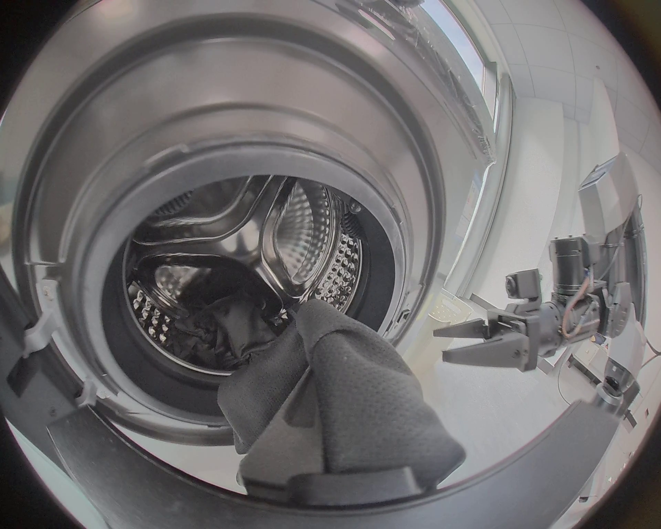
1. How far off is the perforated steel drum at pixel (302, 234) from whoever took this picture?
About 0.454 m.
2. How far off is point (396, 274) from whoever took this picture?
About 0.194 m.
3. How far off is point (246, 266) from whoever took this picture?
About 0.393 m.
4. How far off is point (420, 223) from whoever took this picture?
About 0.181 m.
5. How far off is point (336, 167) from whoever took this picture?
About 0.105 m.
6. How far off is point (443, 242) from whoever took this picture?
About 0.222 m.
7. Of point (419, 215) and point (229, 214), which sits deeper in the scene?
Point (229, 214).
